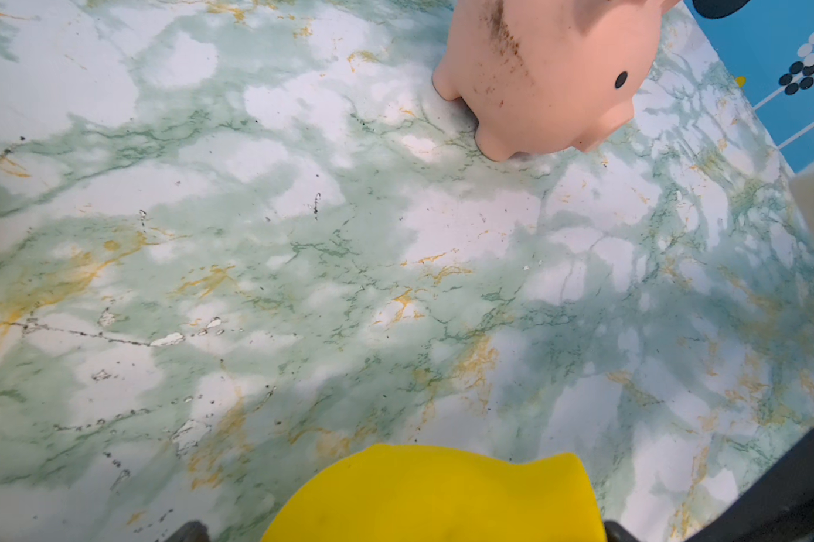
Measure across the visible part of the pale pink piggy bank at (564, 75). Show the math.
Actual span ~ 11.8 cm
Edges: (433, 75), (646, 75)
Span in the image = 646 - 433 = 213 px
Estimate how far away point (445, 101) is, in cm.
25.8
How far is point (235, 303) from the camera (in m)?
0.168
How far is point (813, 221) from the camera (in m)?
0.095
